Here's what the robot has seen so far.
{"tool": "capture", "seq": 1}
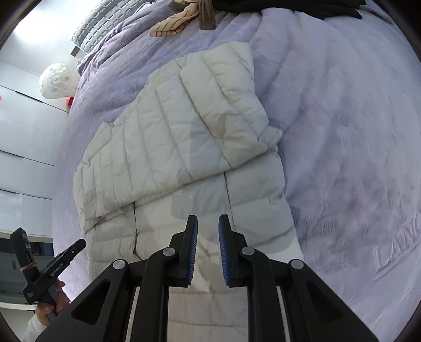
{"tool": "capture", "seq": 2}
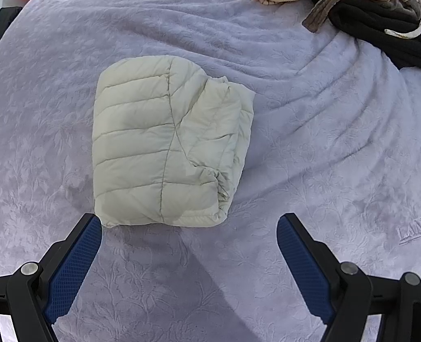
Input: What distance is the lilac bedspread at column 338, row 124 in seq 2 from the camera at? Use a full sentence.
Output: The distance between the camera and the lilac bedspread at column 338, row 124 in seq 2 comes out to 15.9 in.
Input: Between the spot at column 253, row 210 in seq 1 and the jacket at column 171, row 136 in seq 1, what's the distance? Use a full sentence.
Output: The segment joining the spot at column 253, row 210 in seq 1 and the jacket at column 171, row 136 in seq 1 has a length of 4.9 in.
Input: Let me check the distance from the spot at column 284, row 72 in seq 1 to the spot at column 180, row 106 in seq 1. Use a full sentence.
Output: The segment joining the spot at column 284, row 72 in seq 1 and the spot at column 180, row 106 in seq 1 has a length of 5.6 in.
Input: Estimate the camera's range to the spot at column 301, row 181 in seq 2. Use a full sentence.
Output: The camera is separated from the spot at column 301, row 181 in seq 2 by 15.2 in.
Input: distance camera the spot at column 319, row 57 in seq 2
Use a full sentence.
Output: The depth of the spot at column 319, row 57 in seq 2 is 18.4 in.
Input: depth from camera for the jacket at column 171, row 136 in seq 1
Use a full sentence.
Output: The jacket at column 171, row 136 in seq 1 lies at roughly 7.5 in from the camera.
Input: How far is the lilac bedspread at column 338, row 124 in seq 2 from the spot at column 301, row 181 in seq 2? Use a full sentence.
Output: Between the lilac bedspread at column 338, row 124 in seq 2 and the spot at column 301, row 181 in seq 2, the distance is 5.0 in.
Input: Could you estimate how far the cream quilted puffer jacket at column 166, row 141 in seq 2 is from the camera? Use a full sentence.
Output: Looking through the camera, the cream quilted puffer jacket at column 166, row 141 in seq 2 is about 14.6 in away.
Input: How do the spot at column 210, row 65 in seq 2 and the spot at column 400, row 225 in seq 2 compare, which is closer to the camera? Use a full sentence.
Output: Between the spot at column 400, row 225 in seq 2 and the spot at column 210, row 65 in seq 2, the nearer to the camera turns out to be the spot at column 400, row 225 in seq 2.
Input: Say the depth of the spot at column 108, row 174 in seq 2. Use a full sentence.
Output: From where the picture was taken, the spot at column 108, row 174 in seq 2 is about 14.1 in away.
